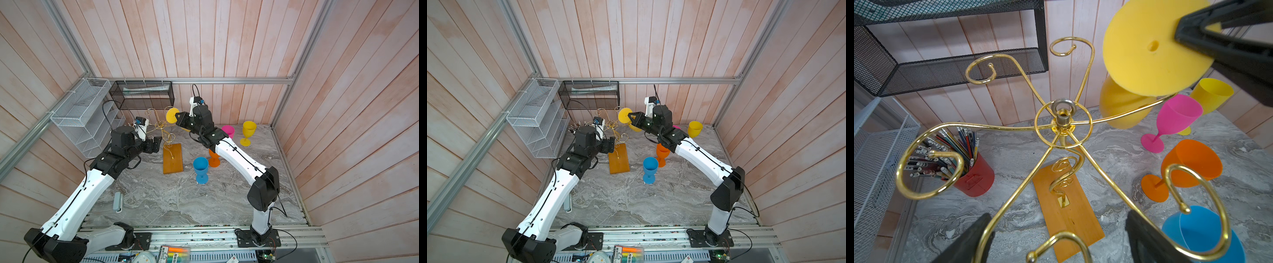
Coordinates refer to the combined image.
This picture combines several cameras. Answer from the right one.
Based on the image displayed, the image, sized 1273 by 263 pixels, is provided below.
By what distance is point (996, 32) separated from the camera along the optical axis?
37.7 cm

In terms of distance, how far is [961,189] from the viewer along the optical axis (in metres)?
0.37

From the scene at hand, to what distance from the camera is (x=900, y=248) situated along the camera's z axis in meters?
0.35

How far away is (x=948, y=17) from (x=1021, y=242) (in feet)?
1.70

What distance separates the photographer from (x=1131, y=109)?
0.17 metres

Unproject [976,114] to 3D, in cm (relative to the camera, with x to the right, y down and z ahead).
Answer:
(-29.6, -7.0, 52.6)

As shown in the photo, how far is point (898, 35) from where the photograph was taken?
32.9cm

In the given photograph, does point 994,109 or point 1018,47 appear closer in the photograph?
point 1018,47

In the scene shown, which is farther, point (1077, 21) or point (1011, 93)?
point (1011, 93)

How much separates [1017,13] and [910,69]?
26.9 cm

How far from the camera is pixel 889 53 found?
1.027ft

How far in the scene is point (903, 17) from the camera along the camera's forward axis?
0.22 meters

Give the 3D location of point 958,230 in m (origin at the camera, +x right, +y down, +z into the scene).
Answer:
(-0.255, 0.222, 0.371)

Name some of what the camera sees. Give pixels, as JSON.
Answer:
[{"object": "white mesh basket", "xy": [873, 159]}, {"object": "black mesh basket", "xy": [956, 70]}, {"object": "blue wine glass", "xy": [1201, 235]}, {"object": "gold wine glass rack", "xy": [1063, 119]}, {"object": "hanging yellow wine glass", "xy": [1146, 51]}, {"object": "orange wine glass", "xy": [1191, 161]}]

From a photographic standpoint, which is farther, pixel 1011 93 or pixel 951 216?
pixel 1011 93

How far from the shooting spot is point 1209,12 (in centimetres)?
9.9

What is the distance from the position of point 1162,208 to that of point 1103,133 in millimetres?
266

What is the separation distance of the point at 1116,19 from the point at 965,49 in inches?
16.22
